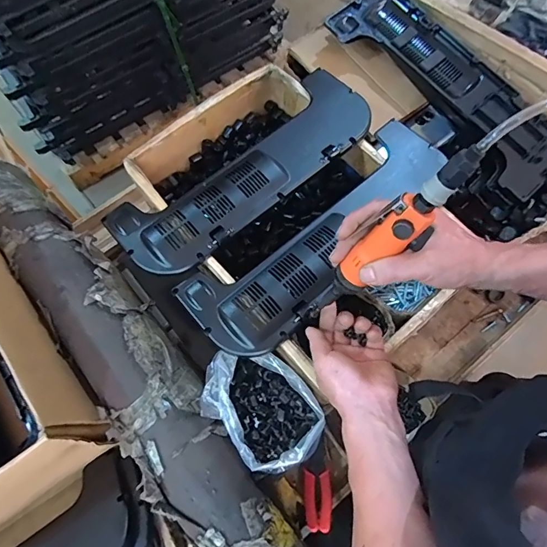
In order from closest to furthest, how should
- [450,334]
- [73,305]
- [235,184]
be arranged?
[73,305], [235,184], [450,334]

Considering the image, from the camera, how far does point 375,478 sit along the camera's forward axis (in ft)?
1.36

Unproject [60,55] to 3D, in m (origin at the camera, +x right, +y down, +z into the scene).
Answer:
(-0.658, -0.672, 1.270)

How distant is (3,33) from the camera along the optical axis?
1.09 metres

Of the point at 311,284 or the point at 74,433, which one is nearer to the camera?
the point at 74,433

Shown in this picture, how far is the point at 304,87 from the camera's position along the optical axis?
757 millimetres

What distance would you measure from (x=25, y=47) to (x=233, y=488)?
4.210 ft

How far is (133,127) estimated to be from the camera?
66.41 inches

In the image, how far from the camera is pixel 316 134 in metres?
0.72

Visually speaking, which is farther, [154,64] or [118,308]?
[154,64]

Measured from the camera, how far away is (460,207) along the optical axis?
0.79 meters

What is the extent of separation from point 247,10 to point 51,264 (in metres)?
1.57

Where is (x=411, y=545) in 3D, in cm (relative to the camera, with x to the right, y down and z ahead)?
(12.4, 24.5, 37.3)

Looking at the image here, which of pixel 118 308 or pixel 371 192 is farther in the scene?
pixel 371 192

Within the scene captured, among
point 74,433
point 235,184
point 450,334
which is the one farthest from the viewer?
point 450,334

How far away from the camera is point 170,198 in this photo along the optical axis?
0.79 meters

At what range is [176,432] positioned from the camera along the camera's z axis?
1.779ft

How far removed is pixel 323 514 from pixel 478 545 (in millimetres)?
476

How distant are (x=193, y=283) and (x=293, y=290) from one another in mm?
150

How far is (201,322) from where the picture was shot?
23.55 inches

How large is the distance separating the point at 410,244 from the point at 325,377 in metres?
0.19

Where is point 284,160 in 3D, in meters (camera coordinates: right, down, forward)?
(0.018, -0.187, 0.687)

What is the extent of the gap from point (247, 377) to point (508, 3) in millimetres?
915
